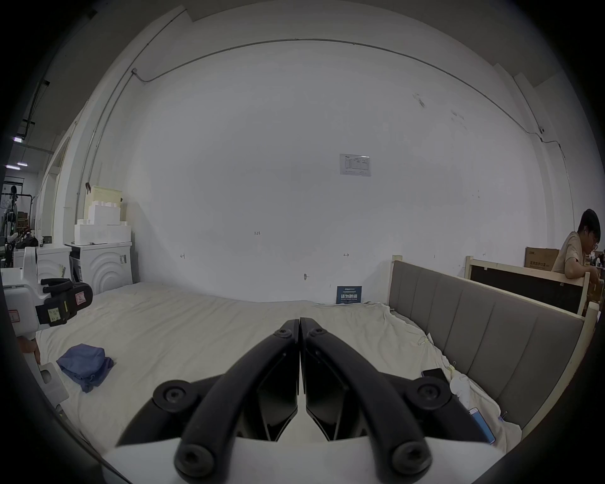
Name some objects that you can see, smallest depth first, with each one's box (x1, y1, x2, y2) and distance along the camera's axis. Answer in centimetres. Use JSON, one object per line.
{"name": "white paper notice", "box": [340, 154, 371, 176], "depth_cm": 117.8}
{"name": "dark blue sign", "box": [336, 286, 362, 304], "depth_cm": 120.5}

